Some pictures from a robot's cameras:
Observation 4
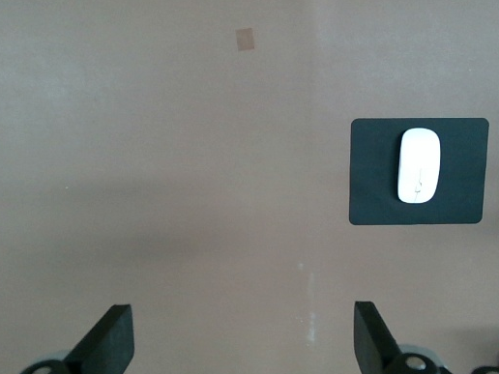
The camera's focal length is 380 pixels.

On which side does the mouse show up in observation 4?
right

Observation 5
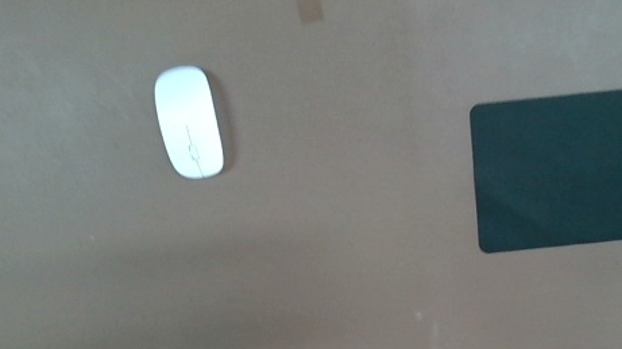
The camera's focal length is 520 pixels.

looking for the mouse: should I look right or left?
left

